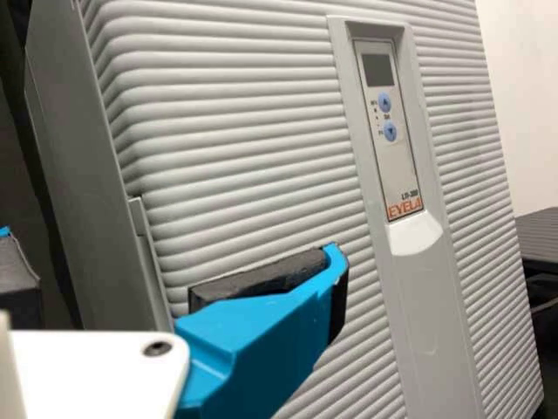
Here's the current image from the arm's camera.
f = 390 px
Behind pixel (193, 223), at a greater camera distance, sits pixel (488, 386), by 0.112 metres.
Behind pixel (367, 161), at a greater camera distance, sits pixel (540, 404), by 0.132 metres.
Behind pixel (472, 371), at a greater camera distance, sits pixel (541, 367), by 0.144 metres.
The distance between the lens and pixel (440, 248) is 0.259 metres.
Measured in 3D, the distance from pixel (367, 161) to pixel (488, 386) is 0.190 metres.
